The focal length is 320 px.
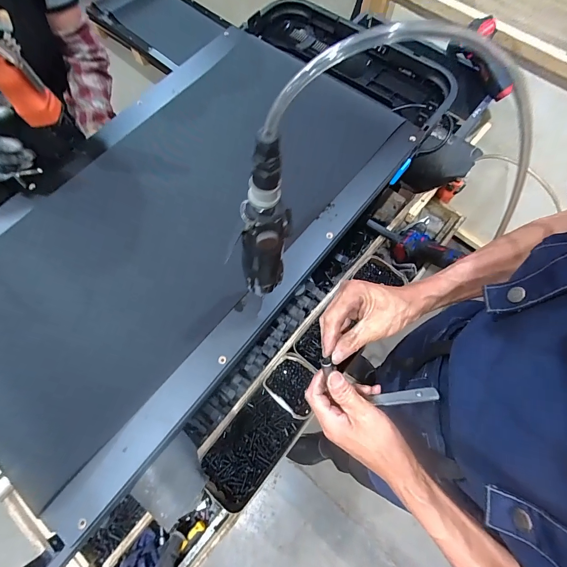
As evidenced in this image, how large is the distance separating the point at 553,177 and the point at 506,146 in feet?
0.60

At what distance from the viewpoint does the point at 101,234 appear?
52.9cm

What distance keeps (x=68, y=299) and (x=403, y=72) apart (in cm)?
82.0

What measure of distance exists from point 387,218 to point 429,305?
600mm

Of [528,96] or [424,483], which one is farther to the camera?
[528,96]

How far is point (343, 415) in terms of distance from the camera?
386mm

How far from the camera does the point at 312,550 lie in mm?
1149

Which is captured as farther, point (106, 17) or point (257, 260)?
point (106, 17)

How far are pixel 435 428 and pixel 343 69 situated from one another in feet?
2.35

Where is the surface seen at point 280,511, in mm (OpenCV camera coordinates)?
(-16, 815, 1185)

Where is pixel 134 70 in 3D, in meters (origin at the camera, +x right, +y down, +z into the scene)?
(-0.942, -1.335, 1.952)

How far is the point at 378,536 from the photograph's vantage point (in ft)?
3.81

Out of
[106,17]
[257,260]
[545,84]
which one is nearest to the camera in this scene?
[257,260]

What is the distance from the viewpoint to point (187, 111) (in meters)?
0.58

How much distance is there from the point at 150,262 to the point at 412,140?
1.720 ft

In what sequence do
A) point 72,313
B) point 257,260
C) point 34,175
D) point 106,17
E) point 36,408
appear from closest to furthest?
point 257,260 < point 36,408 < point 72,313 < point 34,175 < point 106,17

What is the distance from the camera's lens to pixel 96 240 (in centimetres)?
52.8

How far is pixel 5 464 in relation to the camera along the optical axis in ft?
1.35

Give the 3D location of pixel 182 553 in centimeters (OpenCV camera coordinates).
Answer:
(-21.3, 56.0, 68.3)

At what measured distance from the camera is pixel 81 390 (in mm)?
492

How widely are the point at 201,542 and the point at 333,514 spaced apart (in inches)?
26.63

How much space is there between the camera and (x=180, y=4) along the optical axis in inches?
72.51

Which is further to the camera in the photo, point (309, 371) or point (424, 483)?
point (309, 371)
